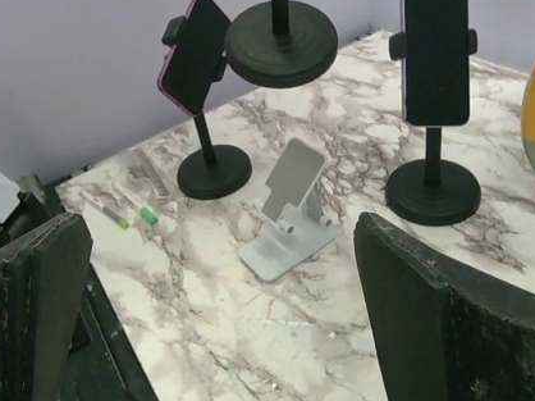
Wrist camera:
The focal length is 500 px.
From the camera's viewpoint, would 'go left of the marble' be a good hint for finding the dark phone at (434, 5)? no
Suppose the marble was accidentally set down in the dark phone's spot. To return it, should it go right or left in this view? left
